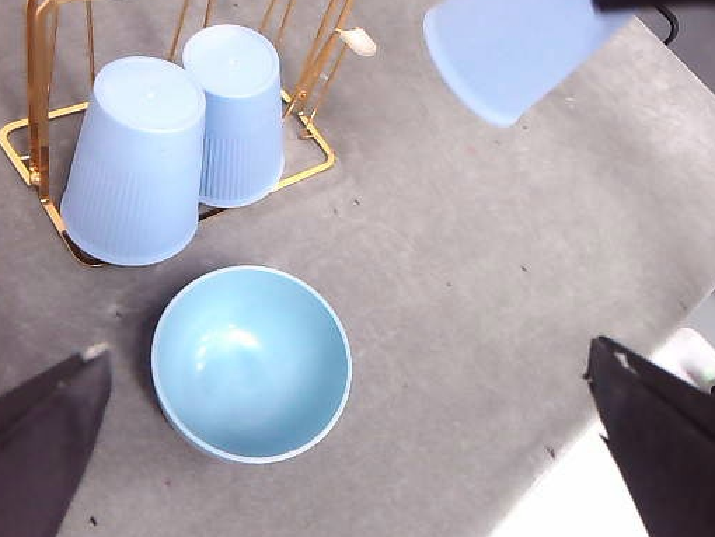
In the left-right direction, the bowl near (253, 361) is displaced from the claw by 6.6 cm left.
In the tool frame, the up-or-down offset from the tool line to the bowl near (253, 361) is 17.3 cm down.
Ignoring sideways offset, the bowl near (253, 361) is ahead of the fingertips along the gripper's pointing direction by 25.6 cm.
